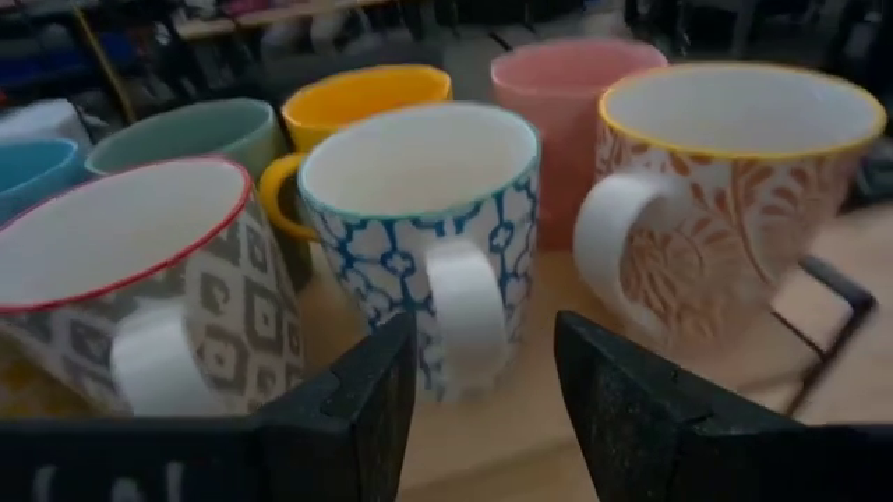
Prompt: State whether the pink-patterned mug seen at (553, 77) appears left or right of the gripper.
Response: right

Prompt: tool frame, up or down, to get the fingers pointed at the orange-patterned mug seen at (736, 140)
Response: up

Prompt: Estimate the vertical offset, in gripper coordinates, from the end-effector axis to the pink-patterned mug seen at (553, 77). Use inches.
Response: 2.5in up

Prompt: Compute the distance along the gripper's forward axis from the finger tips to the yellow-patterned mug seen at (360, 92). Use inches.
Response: 7.0in

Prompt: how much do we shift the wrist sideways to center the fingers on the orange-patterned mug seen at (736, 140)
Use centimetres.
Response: 10.3cm right

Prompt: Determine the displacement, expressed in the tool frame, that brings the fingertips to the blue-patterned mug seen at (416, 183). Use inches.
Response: 0.9in left, 0.8in up and 3.3in forward

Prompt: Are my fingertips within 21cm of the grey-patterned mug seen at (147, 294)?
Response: yes

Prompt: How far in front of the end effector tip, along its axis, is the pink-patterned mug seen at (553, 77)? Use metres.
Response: 0.181m

